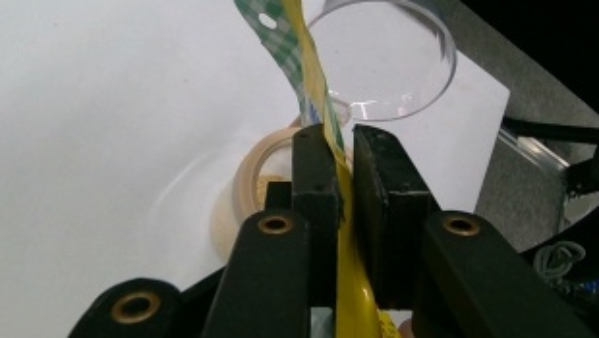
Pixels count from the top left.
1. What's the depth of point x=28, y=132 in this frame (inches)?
Looks like 10.9 inches.
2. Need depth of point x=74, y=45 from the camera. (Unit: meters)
About 0.307 meters.
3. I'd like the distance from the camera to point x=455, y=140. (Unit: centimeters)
Close to 40.8 centimeters.
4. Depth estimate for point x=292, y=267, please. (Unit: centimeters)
I'd estimate 6.4 centimeters.
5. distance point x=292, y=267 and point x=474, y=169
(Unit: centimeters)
They're about 38.3 centimeters apart.
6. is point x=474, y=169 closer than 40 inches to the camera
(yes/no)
Yes
